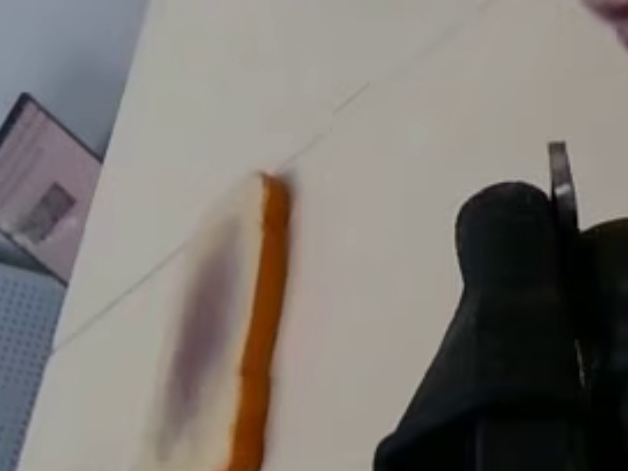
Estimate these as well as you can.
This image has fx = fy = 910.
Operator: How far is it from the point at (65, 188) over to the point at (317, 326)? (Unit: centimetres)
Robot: 83.0 centimetres
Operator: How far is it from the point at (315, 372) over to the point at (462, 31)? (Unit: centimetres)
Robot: 12.4 centimetres
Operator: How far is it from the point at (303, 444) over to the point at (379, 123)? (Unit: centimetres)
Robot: 11.4 centimetres
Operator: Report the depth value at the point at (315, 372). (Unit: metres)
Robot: 0.312 metres
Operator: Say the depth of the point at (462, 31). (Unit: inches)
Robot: 11.6 inches
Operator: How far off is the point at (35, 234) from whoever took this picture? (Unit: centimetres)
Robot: 122.1 centimetres
